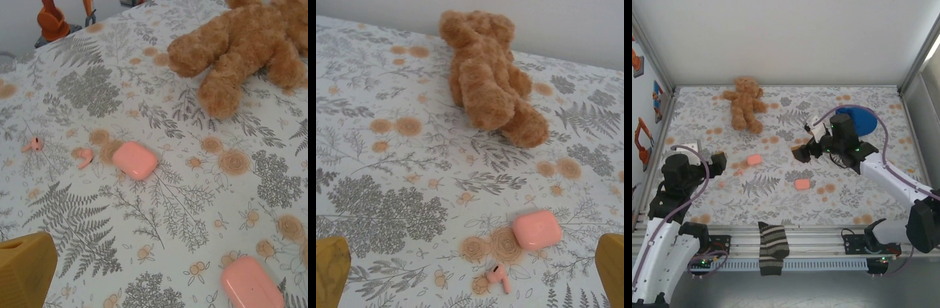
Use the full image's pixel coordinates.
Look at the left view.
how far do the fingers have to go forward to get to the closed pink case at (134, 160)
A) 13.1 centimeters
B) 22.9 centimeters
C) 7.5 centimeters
B
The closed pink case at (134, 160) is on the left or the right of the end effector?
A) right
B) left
B
